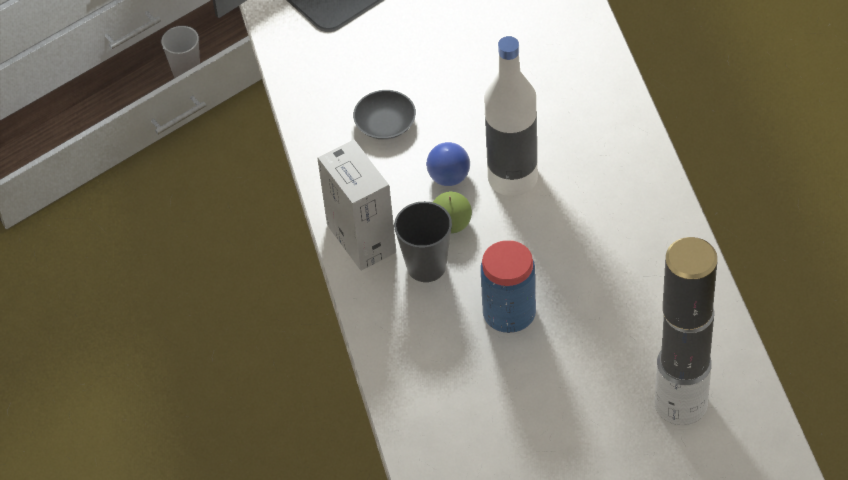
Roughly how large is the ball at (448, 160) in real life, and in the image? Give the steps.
Physical span ≈ 6.4 cm
Opposite edges: (448, 142), (448, 185)
Apparent span = 185 - 142 = 43 px
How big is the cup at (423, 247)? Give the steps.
Physical span ≈ 11.8 cm
Opposite edges: (423, 201), (423, 281)
Apparent span = 281 - 201 = 80 px
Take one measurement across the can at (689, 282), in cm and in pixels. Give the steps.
Physical span ≈ 6.3 cm
Opposite edges: (664, 281), (714, 284)
Apparent span = √((714 - 664)² + (284 - 281)²) = 50 px
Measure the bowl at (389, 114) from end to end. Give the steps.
Physical span ≈ 9.6 cm
Opposite edges: (353, 114), (415, 114)
Apparent span = 415 - 353 = 62 px
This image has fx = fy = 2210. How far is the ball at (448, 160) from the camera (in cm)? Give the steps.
Distance = focal length · physical span / apparent span = 2210 · 6.4 / 43 = 328.9 cm
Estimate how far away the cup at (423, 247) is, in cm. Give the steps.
Distance = focal length · physical span / apparent span = 2210 · 11.8 / 80 = 326.0 cm
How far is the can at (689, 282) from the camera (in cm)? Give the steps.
Distance = focal length · physical span / apparent span = 2210 · 6.3 / 50 = 278.5 cm
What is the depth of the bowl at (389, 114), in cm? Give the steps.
Distance = focal length · physical span / apparent span = 2210 · 9.6 / 62 = 342.2 cm
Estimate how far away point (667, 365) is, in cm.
298.1
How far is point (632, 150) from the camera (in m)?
3.373
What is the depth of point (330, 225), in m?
3.299
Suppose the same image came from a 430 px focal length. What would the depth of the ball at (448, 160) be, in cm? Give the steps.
Distance = focal length · physical span / apparent span = 430 · 6.4 / 43 = 64.0 cm
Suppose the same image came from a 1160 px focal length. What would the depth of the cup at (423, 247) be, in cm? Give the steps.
Distance = focal length · physical span / apparent span = 1160 · 11.8 / 80 = 171.1 cm
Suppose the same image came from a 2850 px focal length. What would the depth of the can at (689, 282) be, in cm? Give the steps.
Distance = focal length · physical span / apparent span = 2850 · 6.3 / 50 = 359.1 cm
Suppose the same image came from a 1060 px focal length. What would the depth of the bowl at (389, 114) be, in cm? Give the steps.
Distance = focal length · physical span / apparent span = 1060 · 9.6 / 62 = 164.1 cm
